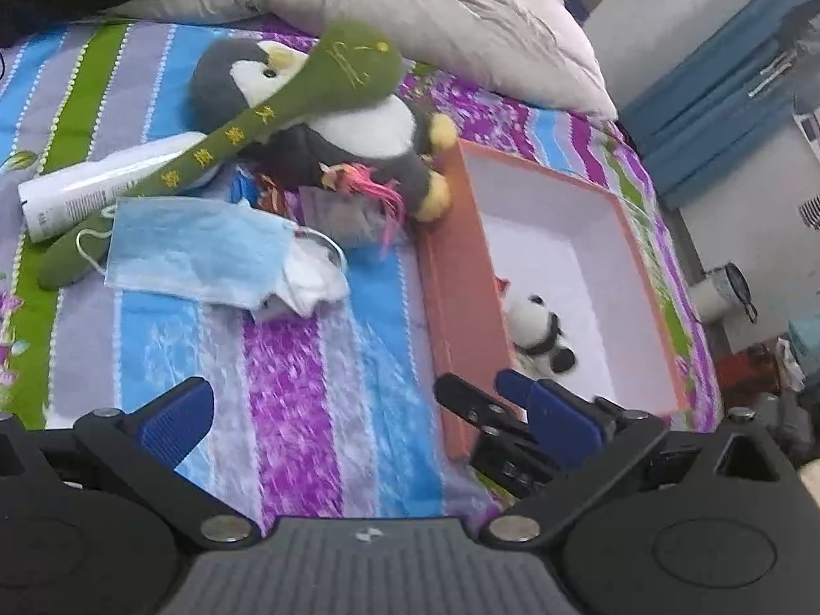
Is the blue face mask too wide to go between the gripper's fingers at their full opening of 0.04 m?
yes
Which horizontal direction does the blue face mask take toward the long green plush mallet in this image, right or left?
right
To place the long green plush mallet at the blue face mask, would a person move it down or up in the picture?
down
